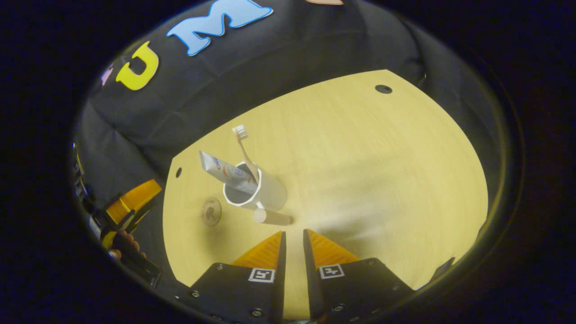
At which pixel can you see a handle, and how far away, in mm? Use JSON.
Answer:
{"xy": [273, 217], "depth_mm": 180}

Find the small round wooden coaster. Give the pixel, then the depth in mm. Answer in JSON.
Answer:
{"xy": [211, 211], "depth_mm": 347}

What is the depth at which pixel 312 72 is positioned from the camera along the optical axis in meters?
0.40

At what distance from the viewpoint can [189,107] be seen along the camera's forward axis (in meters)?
0.48

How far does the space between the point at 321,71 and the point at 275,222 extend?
548 millimetres

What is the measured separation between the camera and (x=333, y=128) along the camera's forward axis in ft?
0.99

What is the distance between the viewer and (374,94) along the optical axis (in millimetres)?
295

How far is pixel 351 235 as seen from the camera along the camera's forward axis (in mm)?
200

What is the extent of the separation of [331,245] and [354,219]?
0.12m

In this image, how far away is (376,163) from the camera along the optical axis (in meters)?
0.23

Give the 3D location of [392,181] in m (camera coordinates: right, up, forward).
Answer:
(0.184, -0.010, 0.204)

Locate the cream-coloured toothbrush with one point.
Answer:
[251, 164]

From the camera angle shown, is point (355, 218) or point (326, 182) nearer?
point (355, 218)

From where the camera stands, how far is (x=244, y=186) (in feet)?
0.69

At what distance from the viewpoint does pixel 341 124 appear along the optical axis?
0.976 ft

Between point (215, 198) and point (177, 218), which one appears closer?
point (215, 198)

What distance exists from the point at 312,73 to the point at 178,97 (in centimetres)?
55.4

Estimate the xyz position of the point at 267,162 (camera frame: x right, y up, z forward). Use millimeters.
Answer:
(-37, 35, 336)

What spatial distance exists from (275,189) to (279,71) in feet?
1.50

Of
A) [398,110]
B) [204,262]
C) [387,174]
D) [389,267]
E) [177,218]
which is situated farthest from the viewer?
[177,218]
